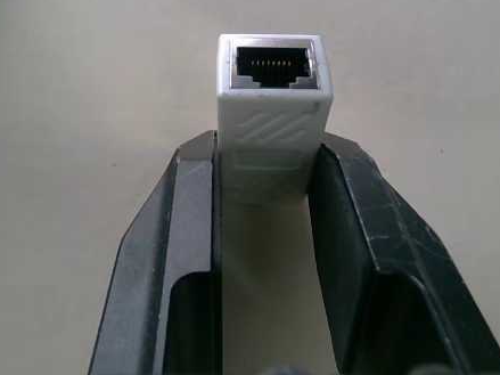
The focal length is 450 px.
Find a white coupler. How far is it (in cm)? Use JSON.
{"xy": [272, 115], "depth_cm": 8.2}
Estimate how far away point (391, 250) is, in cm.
6.3
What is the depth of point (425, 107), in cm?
13.8
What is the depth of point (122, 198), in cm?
10.7
